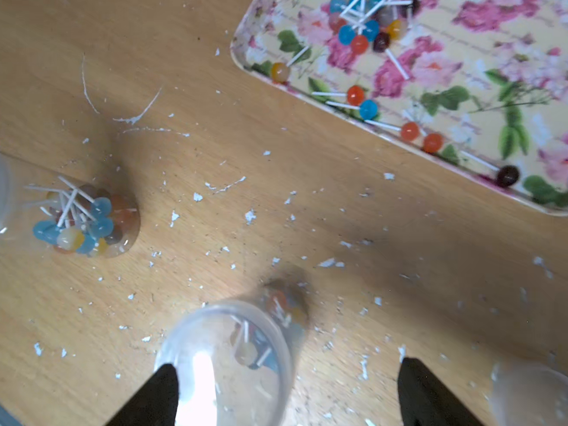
[request] The flowered tray at (527, 49) relative to the end effector axis, up/down, as seen from the wrist camera? Measure in centimeters.
[reply] 9 cm up
[request] What's the forward offset of the flowered tray at (527, 49) from the fingertips along the tool axis? Measure in centimeters.
[reply] approx. 20 cm
[request] Compute the lateral displacement of the flowered tray at (527, 49) from the center of the fingertips. Measure in centimeters.
[reply] 19 cm to the right
[request] Quick one: is the lid at (227, 352) leftward of the tool tip? (Y/N)
[reply] Y
